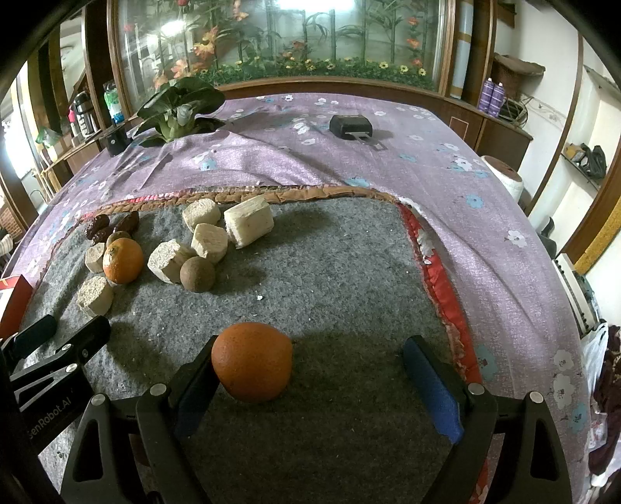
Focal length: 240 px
- Estimate depth: point x=265, y=214. (Unit: mm) Tell me briefly.
- The camera is separated from point x=265, y=214 by 146 mm.
- Which is closer: point x=277, y=400, the purple floral cloth located at x=349, y=162? Answer in a sentence.
- Out of point x=277, y=400 and the purple floral cloth located at x=349, y=162, closest to the camera is point x=277, y=400.
- Point x=293, y=464 is how far from the camera, in mm? Tell me briefly.
- Looking through the camera, point x=293, y=464 is about 81 mm away.
